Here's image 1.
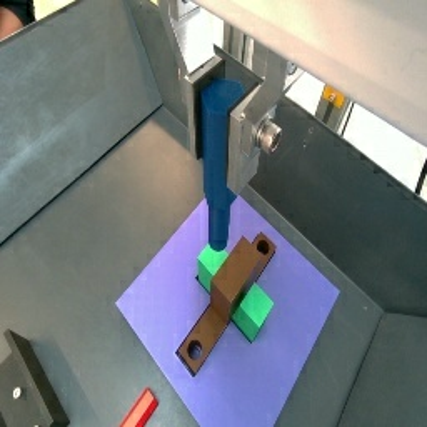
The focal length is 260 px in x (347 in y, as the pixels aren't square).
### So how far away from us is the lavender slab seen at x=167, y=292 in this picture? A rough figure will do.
Roughly 37 cm from the viewpoint.

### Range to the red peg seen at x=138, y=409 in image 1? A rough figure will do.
I'd say 34 cm.

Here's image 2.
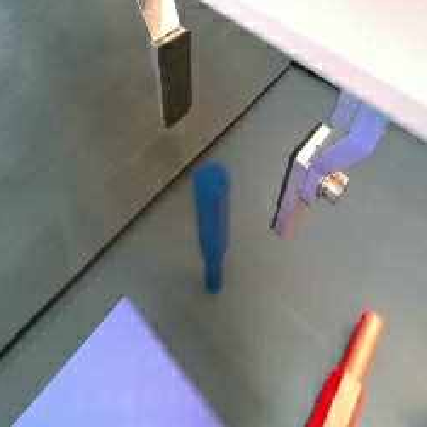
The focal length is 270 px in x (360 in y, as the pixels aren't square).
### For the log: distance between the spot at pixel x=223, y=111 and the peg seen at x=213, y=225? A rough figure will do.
Best guess: 19 cm.

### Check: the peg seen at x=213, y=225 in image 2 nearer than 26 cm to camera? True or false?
true

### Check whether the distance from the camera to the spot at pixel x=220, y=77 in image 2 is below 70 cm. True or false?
true

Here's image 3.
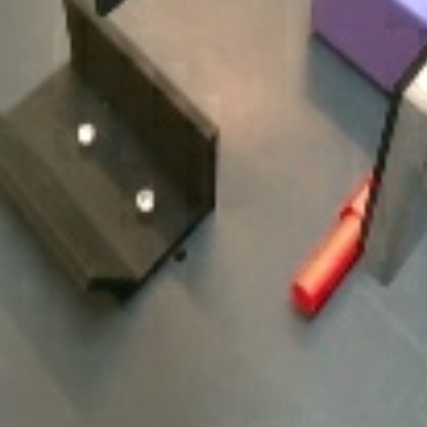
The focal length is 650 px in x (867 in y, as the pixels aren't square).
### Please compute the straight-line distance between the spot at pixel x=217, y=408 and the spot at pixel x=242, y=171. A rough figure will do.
The distance is about 11 cm.

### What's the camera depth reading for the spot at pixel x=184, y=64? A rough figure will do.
The spot at pixel x=184, y=64 sits about 41 cm away.

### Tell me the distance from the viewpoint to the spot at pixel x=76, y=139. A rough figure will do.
38 cm.

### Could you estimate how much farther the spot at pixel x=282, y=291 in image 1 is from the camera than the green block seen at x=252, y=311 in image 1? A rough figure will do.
About 7 cm.

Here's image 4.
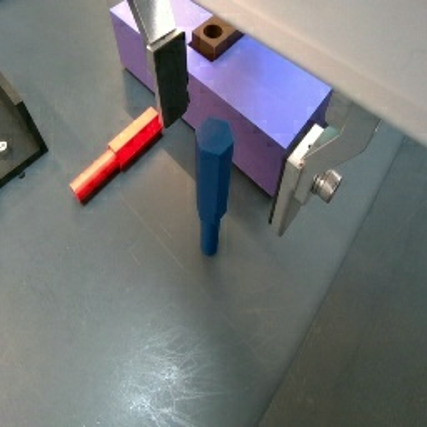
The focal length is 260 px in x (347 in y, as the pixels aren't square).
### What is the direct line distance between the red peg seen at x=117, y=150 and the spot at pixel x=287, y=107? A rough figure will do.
~16 cm

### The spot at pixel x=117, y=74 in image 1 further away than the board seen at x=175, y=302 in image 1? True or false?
true

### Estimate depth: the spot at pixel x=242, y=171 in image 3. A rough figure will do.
Close to 37 cm.

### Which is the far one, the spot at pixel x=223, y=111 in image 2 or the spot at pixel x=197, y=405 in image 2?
The spot at pixel x=223, y=111 in image 2, I'd say.

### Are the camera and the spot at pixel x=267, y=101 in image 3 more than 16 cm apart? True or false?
true

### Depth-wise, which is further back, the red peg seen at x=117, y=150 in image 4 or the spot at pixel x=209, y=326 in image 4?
The red peg seen at x=117, y=150 in image 4 is the farther one.

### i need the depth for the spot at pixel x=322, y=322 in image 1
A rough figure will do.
Close to 36 cm.

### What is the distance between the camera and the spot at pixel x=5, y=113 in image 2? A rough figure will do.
21 cm or so.

